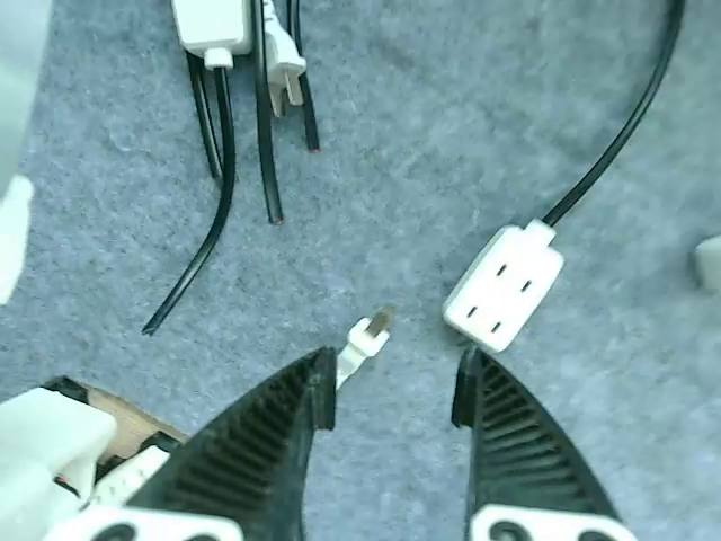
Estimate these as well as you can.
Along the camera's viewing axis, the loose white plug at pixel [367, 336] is 21.6 centimeters out.
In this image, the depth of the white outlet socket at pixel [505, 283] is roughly 20.8 centimeters.
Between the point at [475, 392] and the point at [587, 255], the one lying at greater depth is the point at [587, 255].
